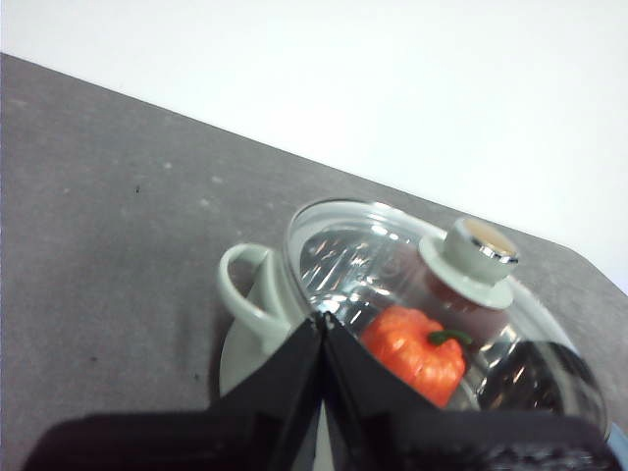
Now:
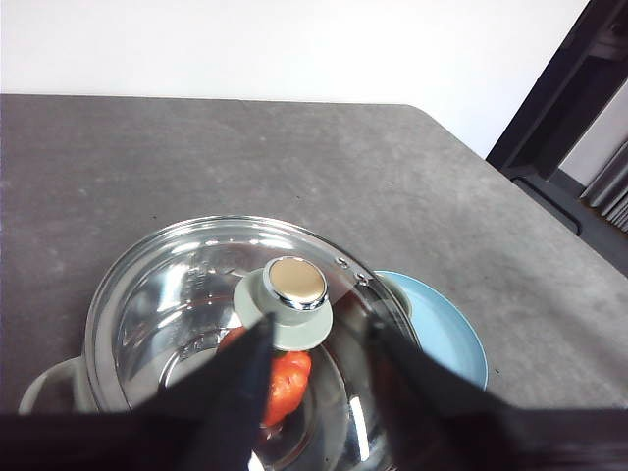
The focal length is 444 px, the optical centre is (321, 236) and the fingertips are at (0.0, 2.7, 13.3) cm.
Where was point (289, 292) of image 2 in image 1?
[483, 241]
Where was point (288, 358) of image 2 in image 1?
[451, 346]
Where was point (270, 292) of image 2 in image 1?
[464, 236]
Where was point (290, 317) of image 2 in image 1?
[480, 265]
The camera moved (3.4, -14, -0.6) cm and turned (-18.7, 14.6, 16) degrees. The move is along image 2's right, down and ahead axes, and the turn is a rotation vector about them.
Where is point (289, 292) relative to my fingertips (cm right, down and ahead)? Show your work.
In image 1: (483, 241)
Lens distortion: small
With the camera's turn undone = (483, 241) rotated by (18.7, -14.6, -16) degrees = (345, 66)
Disparity in y = 66 - 292 = -226 px
Pixels from centre = 66 - 236 = -170 px
Depth = (focal length * move down - pixels from centre * move ahead) / disparity = (444 * (-14) - (-170) * (-0.6)) / (-226) = (-6216 - 102) / (-226) = -6318 / (-226) = 28.0 cm
Right of the camera = (x - centre x) * depth / focal length = (289 - 321) * 28.0 / 444 = -2.0 cm
Down from the camera = (y - centre y) * depth / focal length = (292 - 236) * 28.0 / 444 = 3.5 cm
From the fingertips = (right, down, depth) - fingertips = (-2.0, 3.5, 28.0) - (0.0, 2.7, 13.3) = (-2.0, 0.8, 14.7) cm
Would closing now pinch that exact spot? no
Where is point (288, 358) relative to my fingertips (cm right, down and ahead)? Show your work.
In image 1: (451, 346)
Lens distortion: small
With the camera's turn undone = (451, 346) rotated by (18.7, -14.6, -16) degrees = (338, 176)
Disparity in y = 176 - 358 = -182 px
Pixels from centre = 176 - 236 = -60 px
Depth = (focal length * move down - pixels from centre * move ahead) / disparity = (444 * (-14) - (-60) * (-0.6)) / (-182) = (-6216 - 36) / (-182) = -6252 / (-182) = 34.4 cm
Right of the camera = (x - centre x) * depth / focal length = (288 - 321) * 34.4 / 444 = -2.6 cm
Down from the camera = (y - centre y) * depth / focal length = (358 - 236) * 34.4 / 444 = 9.5 cm
From the fingertips = (right, down, depth) - fingertips = (-2.6, 9.5, 34.4) - (0.0, 2.7, 13.3) = (-2.6, 6.8, 21.1) cm
Would closing now pinch that exact spot? no
